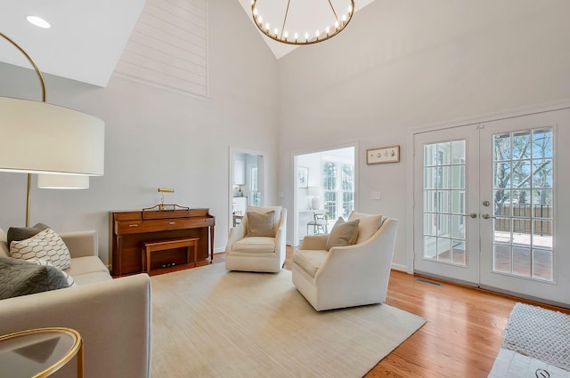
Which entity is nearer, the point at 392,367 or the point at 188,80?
the point at 392,367

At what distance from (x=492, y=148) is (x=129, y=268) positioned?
4.97m

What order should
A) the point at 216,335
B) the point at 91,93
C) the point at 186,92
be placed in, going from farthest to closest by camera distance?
the point at 186,92
the point at 91,93
the point at 216,335

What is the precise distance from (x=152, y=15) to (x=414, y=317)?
18.0 feet

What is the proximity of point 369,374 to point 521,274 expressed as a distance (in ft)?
7.79

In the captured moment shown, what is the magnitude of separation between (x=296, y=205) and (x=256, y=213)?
148 centimetres

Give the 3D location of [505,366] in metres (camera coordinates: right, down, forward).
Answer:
(1.44, 1.16, 1.64)

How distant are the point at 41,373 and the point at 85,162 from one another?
32.1 inches

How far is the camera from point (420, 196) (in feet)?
11.3

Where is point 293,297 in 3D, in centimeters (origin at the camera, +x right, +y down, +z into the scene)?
(9, 116, 267)

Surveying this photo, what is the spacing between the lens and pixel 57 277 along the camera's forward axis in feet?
3.74

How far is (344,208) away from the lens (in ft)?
23.5

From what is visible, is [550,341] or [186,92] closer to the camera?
[550,341]

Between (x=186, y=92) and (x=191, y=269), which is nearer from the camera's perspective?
(x=191, y=269)

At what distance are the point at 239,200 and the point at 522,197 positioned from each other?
6.12m

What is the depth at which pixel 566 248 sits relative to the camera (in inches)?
98.0

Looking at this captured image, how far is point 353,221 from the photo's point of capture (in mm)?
2713

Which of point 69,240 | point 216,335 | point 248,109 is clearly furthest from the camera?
point 248,109

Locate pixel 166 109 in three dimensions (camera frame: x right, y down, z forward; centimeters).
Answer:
(-197, -132, 417)

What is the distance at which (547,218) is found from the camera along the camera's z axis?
8.54 feet

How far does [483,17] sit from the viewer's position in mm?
2953

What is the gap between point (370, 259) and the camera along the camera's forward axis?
7.97 ft

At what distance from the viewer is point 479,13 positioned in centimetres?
297
